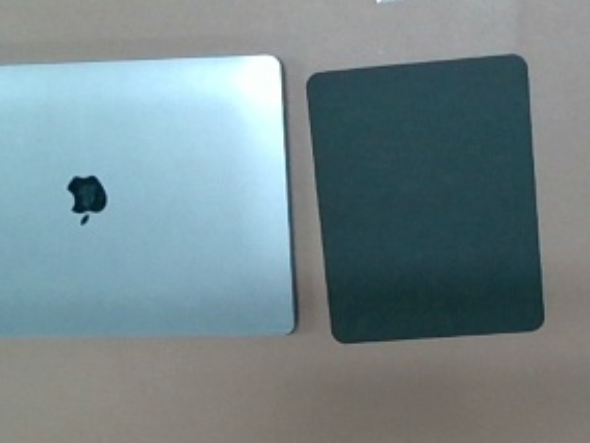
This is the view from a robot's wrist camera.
the surface at [23, 123] distance to camera = 25.0 inches
lens-to-surface at [189, 224] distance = 24.4 inches
the surface at [199, 154] depth estimate = 24.1 inches
distance from camera to the surface at [522, 158] = 22.5 inches
distance from camera to the surface at [441, 87] = 22.7 inches
the surface at [431, 119] z-depth = 22.9 inches
depth of the surface at [5, 259] = 25.8 inches
distance the surface at [522, 158] to the surface at [431, 119] = 2.9 inches
